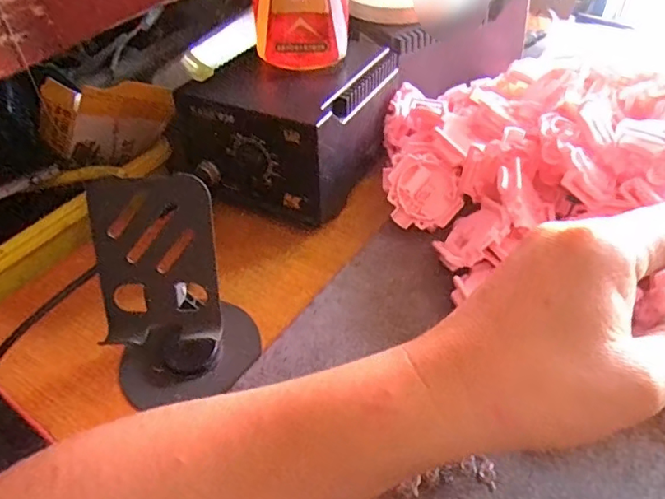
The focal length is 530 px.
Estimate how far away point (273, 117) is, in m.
0.372
